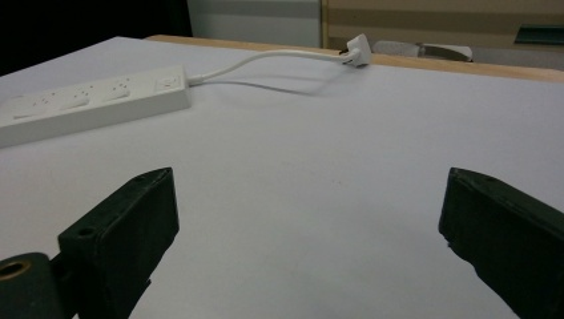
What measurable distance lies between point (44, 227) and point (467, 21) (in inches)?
57.72

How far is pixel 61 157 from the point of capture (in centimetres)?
28.1

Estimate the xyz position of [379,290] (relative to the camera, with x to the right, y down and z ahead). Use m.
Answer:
(0.051, 0.069, 0.150)

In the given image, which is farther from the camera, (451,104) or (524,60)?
(524,60)

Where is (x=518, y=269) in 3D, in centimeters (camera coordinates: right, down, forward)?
(5.5, 2.6, 6.7)

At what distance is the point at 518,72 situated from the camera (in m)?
0.376

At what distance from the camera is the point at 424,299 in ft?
0.473

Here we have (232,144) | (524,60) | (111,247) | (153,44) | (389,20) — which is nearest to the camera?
(111,247)

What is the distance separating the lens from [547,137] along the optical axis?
234 mm

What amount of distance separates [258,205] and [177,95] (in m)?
0.190

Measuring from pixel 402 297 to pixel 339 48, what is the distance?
1527mm

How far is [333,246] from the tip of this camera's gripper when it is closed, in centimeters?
8.0

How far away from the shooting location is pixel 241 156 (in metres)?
0.253

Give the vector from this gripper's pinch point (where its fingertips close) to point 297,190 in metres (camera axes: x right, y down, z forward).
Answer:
(0.003, 0.017, 0.101)

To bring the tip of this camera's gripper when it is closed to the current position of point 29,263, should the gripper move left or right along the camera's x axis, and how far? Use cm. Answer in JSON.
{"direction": "left", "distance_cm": 5.8}

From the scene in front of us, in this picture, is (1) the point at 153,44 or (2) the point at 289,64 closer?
(2) the point at 289,64

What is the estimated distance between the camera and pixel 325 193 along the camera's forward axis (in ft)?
0.685

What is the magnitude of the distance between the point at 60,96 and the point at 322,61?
1.101 feet

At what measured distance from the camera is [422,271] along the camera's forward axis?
0.156 meters

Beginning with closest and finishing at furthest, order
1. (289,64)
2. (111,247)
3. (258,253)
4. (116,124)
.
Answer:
(111,247)
(258,253)
(116,124)
(289,64)

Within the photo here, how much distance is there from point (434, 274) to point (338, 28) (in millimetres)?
1453

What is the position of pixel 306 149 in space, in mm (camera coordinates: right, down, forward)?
(22, -8, 252)

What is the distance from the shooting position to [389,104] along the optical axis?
0.300m

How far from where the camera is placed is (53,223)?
0.211 meters

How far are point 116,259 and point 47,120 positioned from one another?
1.070 feet

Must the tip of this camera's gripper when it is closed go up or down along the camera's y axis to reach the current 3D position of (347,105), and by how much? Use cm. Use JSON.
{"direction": "up", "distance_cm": 6.3}

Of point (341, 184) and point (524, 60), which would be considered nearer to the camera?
point (341, 184)
